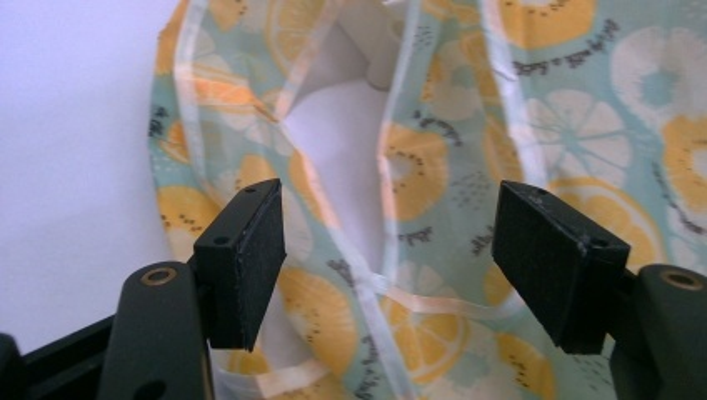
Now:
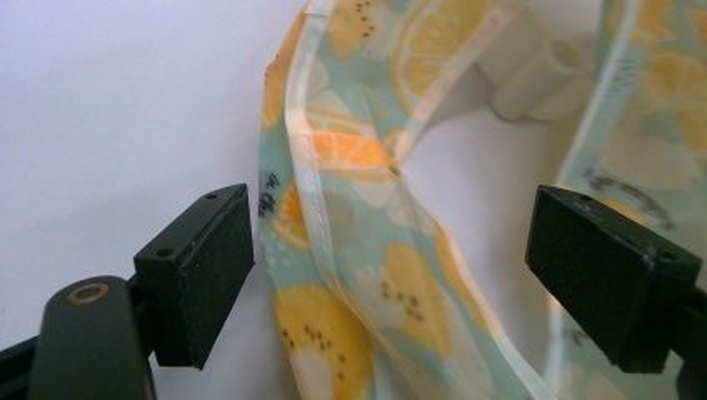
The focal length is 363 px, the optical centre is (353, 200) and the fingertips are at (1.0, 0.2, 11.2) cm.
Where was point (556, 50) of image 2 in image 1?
[395, 28]
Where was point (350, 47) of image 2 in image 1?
[230, 22]
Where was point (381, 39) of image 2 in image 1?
[253, 16]
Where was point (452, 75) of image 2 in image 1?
[314, 45]
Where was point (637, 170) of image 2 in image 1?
[447, 110]
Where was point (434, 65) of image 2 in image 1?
[299, 37]
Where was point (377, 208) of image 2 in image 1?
[238, 130]
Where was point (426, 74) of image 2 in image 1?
[294, 44]
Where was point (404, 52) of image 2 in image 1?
[273, 27]
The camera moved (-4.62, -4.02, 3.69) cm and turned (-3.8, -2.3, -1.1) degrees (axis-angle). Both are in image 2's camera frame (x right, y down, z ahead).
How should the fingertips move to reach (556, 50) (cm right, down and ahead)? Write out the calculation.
In image 1: (395, 28)
Lens distortion: small
Without the rotation = (395, 28) rotated by (3.8, 2.3, 1.1) degrees = (415, -3)
Parallax in x = 415 - 556 = -141 px
Pixels from centre = 415 - 353 = 62 px
Depth = (focal length * move right - pixels from centre * move ahead) / parallax = (363 * (-4.62) - 62 * 3.69) / (-141) = (-1677.06 - 228.78) / (-141) = -1905.84 / (-141) = 13.5 cm
Right of the camera = (x - centre x) * depth / focal length = (556 - 353) * 13.5 / 363 = 7.5 cm
Down from the camera = (y - centre y) * depth / focal length = (50 - 200) * 13.5 / 363 = -5.6 cm
Offset = (right, down, depth) - fingertips = (7.5, -5.6, 13.5) - (1.0, 0.2, 11.2) = (6.5, -5.8, 2.3) cm
Between the fingers? no
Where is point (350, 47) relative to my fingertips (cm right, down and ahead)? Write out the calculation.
In image 1: (230, 22)
Lens distortion: small
Without the rotation = (230, 22) rotated by (3.8, 2.3, 1.1) degrees = (246, -9)
Parallax in x = 246 - 350 = -104 px
Pixels from centre = 246 - 353 = -107 px
Depth = (focal length * move right - pixels from centre * move ahead) / parallax = (363 * (-4.62) - (-107) * 3.69) / (-104) = (-1677.06 - (-394.83)) / (-104) = -1282.23 / (-104) = 12.3 cm
Right of the camera = (x - centre x) * depth / focal length = (350 - 353) * 12.3 / 363 = -0.1 cm
Down from the camera = (y - centre y) * depth / focal length = (47 - 200) * 12.3 / 363 = -5.2 cm
Offset = (right, down, depth) - fingertips = (-0.1, -5.2, 12.3) - (1.0, 0.2, 11.2) = (-1.1, -5.4, 1.1) cm
Between the fingers? no
